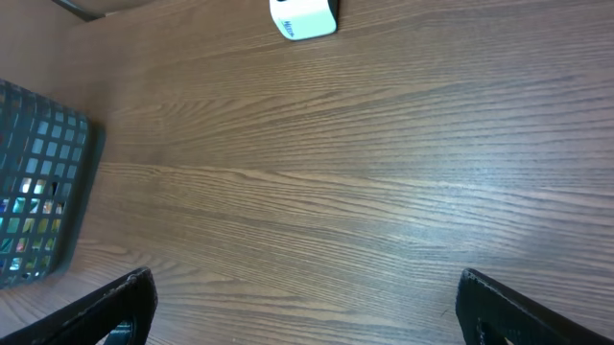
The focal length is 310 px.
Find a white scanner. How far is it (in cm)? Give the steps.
Location: (303, 17)
Opposite edges: (273, 20), (336, 20)
Size in pixels = 336 − 273 = 63 px
True size ≈ 9.1 cm
Depth = focal length × true size ÷ size in pixels = 310 × 9.1 ÷ 63 = 44.8 cm
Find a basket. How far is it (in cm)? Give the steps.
Location: (52, 140)
Opposite edges: (51, 101), (51, 272)
Size in pixels = 272 − 101 = 171 px
True size ≈ 34.2 cm
Depth = focal length × true size ÷ size in pixels = 310 × 34.2 ÷ 171 = 62.0 cm
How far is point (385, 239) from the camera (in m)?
0.372
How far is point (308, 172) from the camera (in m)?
0.437
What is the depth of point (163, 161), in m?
0.578
